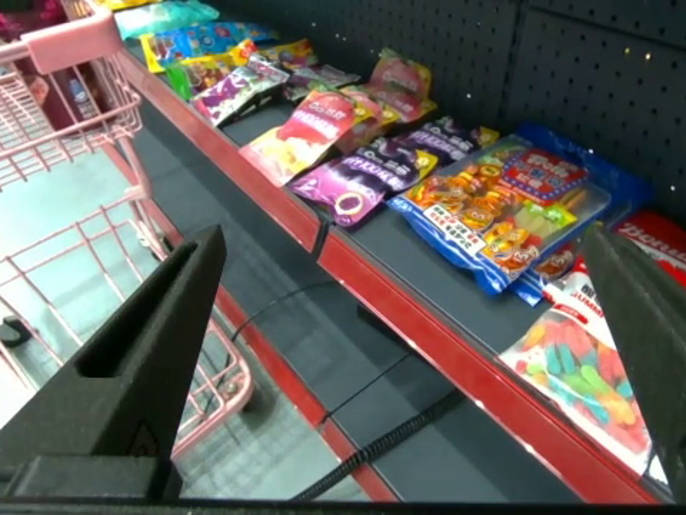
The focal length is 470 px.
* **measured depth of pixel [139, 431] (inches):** 3
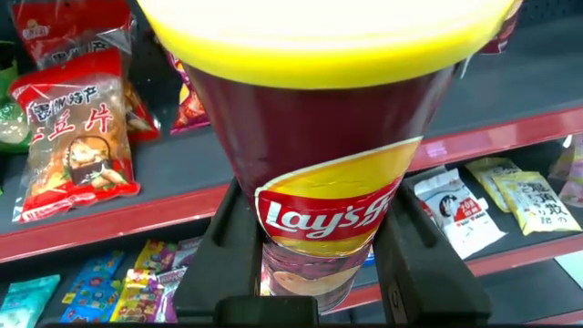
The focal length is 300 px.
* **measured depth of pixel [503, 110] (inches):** 16
